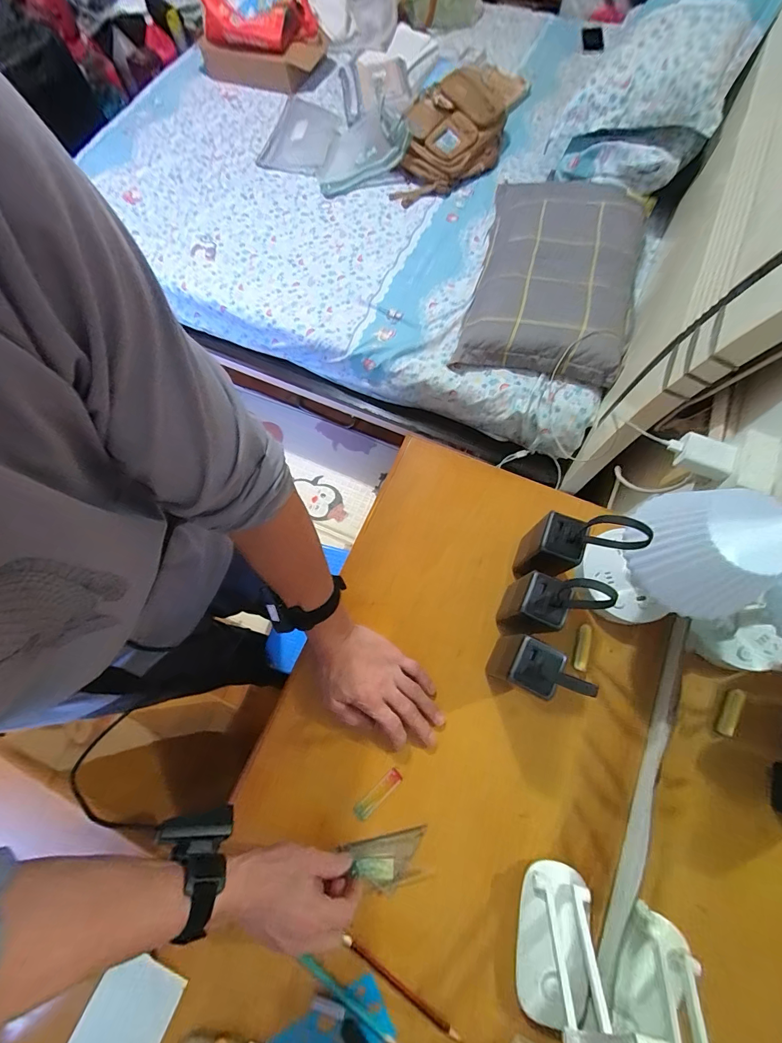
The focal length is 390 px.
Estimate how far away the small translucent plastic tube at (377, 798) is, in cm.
48.3
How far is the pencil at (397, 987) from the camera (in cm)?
42.6
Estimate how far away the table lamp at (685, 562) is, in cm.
43.8
